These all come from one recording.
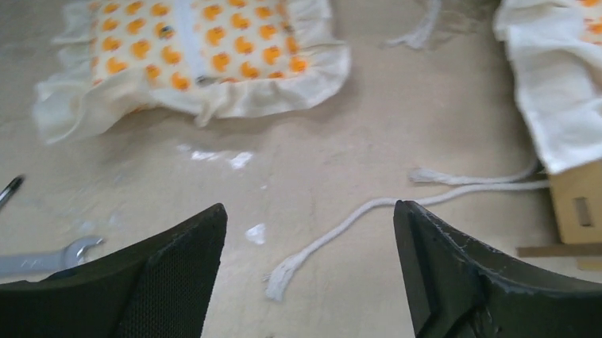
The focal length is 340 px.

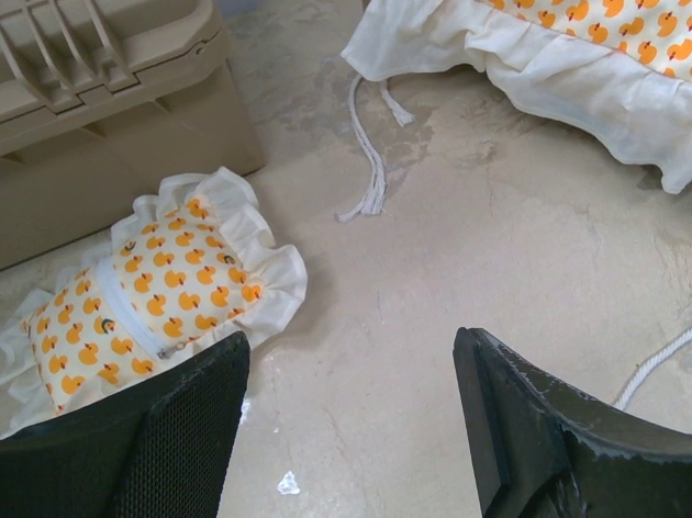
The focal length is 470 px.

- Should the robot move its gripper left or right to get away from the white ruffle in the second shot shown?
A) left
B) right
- A)
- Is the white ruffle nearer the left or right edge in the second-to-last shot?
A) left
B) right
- A)
